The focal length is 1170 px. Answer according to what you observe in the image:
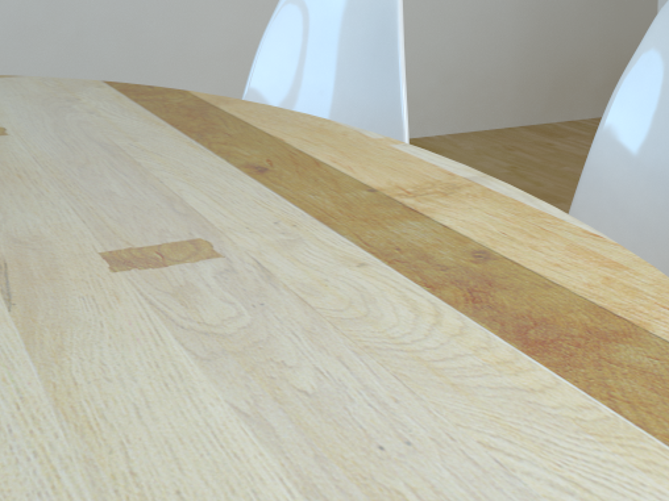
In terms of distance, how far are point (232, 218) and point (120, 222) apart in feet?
0.34

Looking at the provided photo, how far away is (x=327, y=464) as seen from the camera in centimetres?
63

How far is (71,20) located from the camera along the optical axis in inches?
172

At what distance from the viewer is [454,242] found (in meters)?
1.01

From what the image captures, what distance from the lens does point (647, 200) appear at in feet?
5.23

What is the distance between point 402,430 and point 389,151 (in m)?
0.74

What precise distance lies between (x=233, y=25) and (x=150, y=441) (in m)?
4.06

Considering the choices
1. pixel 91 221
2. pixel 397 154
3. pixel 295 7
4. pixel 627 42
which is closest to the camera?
pixel 91 221

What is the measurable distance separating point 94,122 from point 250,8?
3.11m

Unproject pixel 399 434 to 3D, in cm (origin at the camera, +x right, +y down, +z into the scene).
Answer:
(4, 10, 66)

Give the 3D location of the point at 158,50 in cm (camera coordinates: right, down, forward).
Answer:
(-67, -77, 452)

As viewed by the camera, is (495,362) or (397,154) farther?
(397,154)

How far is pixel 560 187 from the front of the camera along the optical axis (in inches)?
162

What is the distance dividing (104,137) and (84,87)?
431mm

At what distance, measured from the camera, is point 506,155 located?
15.2ft

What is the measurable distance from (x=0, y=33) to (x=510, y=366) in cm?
388

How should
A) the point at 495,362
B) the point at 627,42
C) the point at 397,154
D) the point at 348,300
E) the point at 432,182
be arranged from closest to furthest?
the point at 495,362
the point at 348,300
the point at 432,182
the point at 397,154
the point at 627,42

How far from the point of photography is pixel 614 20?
5269 mm

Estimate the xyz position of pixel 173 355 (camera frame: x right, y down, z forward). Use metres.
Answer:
(-0.10, 0.07, 0.79)

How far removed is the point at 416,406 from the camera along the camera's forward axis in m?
0.70

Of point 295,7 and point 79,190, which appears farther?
point 295,7

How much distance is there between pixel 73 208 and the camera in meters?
1.17

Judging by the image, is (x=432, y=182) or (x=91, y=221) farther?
(x=432, y=182)
